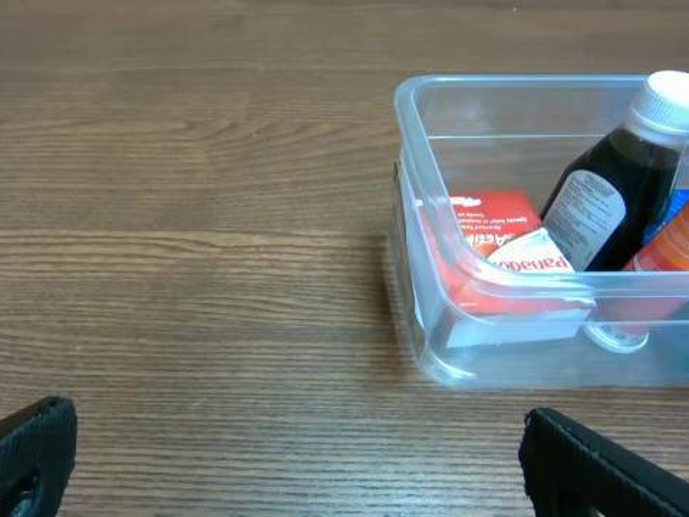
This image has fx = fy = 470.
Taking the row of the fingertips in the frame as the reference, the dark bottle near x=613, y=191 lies above it.
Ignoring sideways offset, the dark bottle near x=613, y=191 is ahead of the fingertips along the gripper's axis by 14.8 centimeters.
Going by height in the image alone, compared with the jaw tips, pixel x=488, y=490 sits lower.
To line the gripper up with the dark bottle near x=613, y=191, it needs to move 15.5 centimeters right.
